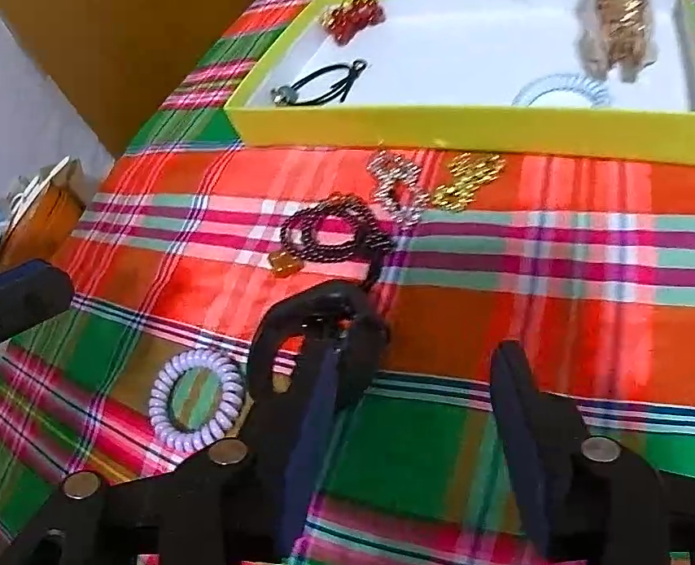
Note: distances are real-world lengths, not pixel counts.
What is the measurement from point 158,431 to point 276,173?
6.39 inches

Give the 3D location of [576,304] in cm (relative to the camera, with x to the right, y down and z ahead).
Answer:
(9.0, 1.0, 18.3)

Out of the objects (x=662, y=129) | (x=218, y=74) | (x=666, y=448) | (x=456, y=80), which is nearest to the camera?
(x=666, y=448)

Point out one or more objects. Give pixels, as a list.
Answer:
- pale blue coil tie (563, 93)

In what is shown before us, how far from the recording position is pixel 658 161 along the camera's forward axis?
199 millimetres

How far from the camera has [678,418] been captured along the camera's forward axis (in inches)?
5.68

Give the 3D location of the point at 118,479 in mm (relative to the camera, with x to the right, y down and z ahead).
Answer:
(-117, 100, 221)

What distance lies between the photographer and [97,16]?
842mm

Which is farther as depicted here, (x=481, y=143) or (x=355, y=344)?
(x=481, y=143)

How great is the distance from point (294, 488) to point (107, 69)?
1.156m

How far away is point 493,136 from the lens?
0.230 meters

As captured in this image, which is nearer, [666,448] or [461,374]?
[666,448]

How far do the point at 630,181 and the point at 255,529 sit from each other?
212 mm

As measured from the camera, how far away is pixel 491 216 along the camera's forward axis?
222 mm

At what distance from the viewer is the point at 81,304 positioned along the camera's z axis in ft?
0.996

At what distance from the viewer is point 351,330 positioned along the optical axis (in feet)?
0.608

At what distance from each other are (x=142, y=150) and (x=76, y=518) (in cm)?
37.1

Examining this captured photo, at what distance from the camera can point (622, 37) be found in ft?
0.676
